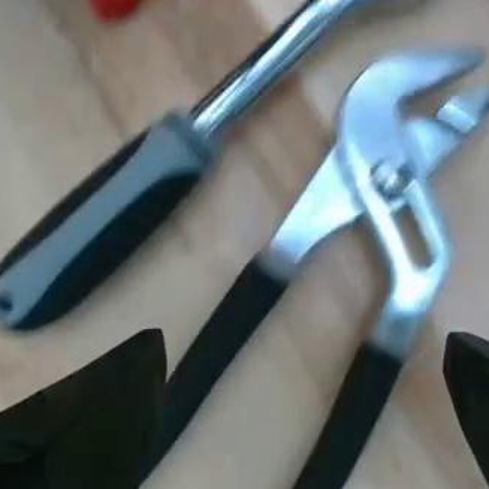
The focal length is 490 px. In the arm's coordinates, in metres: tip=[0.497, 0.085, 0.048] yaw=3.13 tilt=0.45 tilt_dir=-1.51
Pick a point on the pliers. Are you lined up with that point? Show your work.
Pliers: at (411, 290)
Spot straight below the gripper: (302, 341)
Gap right in the picture ~ 0.033 m
Gap up in the picture ~ 0.016 m
Picture right, in the arm's axes = (cos(yaw), sin(yaw)) = (cos(3.13), sin(3.13)) = (-1.000, 0.012)
Picture up, in the arm's axes = (-sin(yaw), cos(yaw)) = (-0.012, -1.000)
Move = gap right * picture right + gap up * picture up = 0.033 * (-1.000, 0.012) + 0.016 * (-0.012, -1.000) = (-0.033, -0.016) m
Goal = tip + move = (0.497, 0.085) + (-0.033, -0.016) = (0.464, 0.069) m
Distance to move = sqrt((-0.033)**2 + (-0.016)**2) = 0.037 m
Lined up (within 0.02 m)? 0.037 >= 0.02, so no
